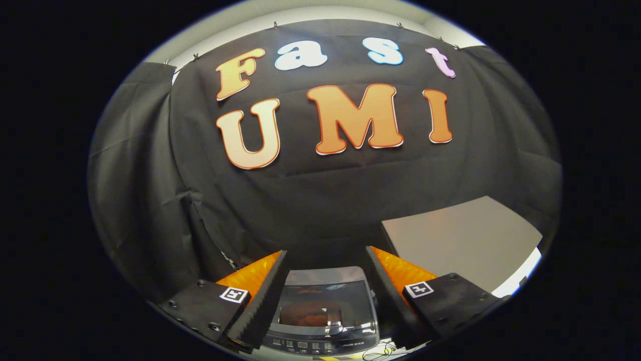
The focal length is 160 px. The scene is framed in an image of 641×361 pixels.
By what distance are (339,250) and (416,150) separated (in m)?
0.778

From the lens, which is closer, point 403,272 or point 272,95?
point 403,272

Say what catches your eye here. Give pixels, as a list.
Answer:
- control panel (313, 345)
- orange-brown garment (310, 315)

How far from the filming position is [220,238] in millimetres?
866

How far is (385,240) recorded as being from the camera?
1.154 ft

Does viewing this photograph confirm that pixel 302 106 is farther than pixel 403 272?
Yes

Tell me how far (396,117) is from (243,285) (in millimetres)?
829

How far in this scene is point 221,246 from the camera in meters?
0.861

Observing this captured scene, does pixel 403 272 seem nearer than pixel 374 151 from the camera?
Yes

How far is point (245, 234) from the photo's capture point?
0.956 m

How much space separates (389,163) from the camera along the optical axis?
2.411 ft

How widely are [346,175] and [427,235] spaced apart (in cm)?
51.2

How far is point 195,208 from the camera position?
2.522 feet

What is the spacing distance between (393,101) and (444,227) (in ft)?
2.164

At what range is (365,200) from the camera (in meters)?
0.803

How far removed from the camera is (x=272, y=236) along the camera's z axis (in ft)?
3.018

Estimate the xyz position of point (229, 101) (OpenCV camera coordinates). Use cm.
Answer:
(-51.5, -53.0, 65.9)

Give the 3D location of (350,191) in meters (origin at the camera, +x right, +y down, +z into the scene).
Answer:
(0.125, 0.026, 0.789)
